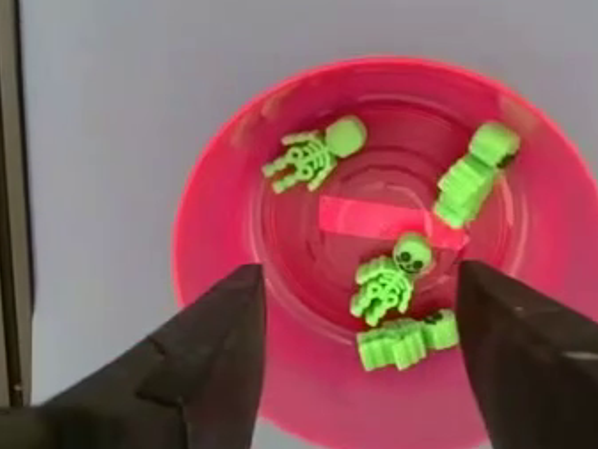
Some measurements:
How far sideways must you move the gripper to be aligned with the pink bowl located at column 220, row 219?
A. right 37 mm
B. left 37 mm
B

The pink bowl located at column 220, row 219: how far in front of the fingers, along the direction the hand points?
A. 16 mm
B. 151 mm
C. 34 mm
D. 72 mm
D

